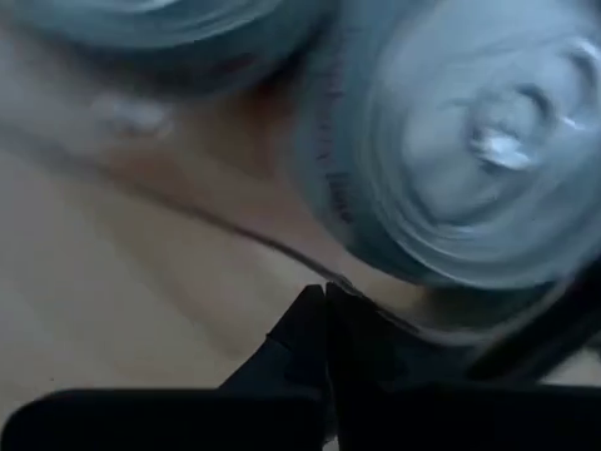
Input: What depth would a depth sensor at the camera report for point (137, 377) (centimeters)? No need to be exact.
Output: 19 cm
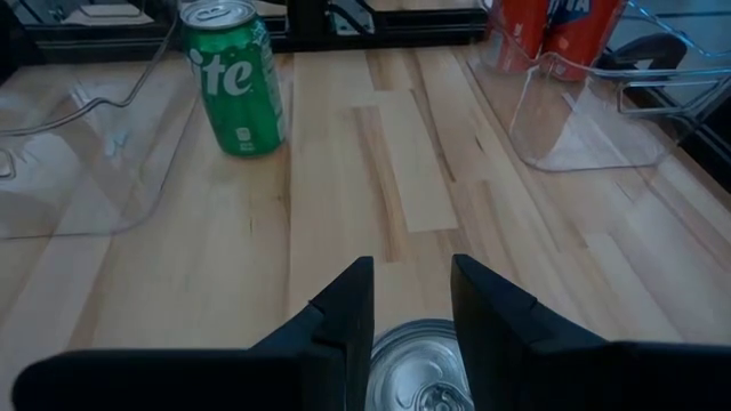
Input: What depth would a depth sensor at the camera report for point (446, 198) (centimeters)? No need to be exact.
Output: 32 cm
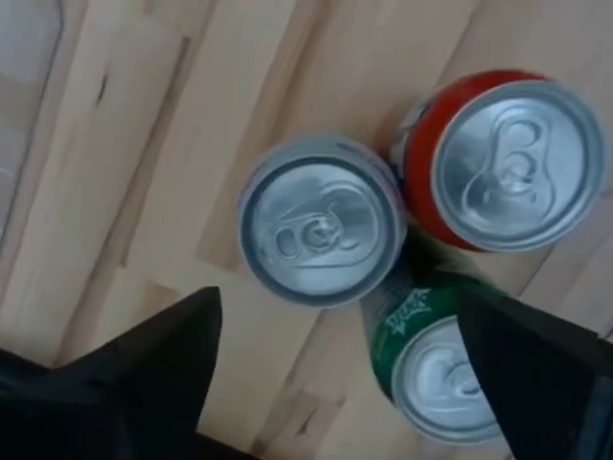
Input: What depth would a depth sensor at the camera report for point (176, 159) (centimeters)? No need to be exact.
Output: 26 cm
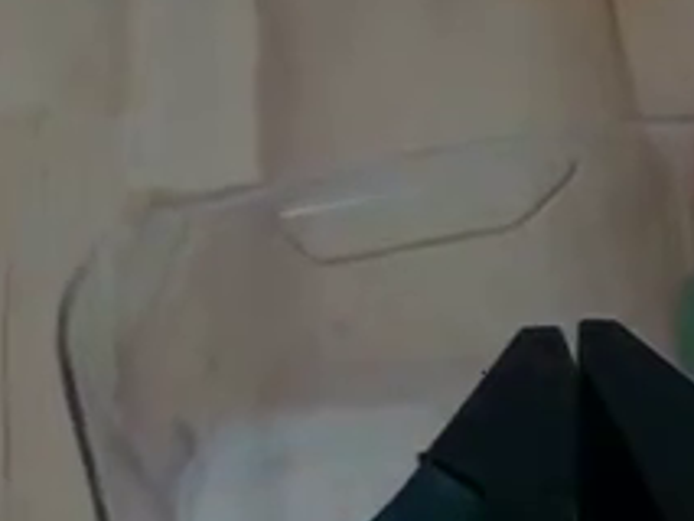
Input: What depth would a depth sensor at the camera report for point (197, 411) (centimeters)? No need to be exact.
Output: 32 cm
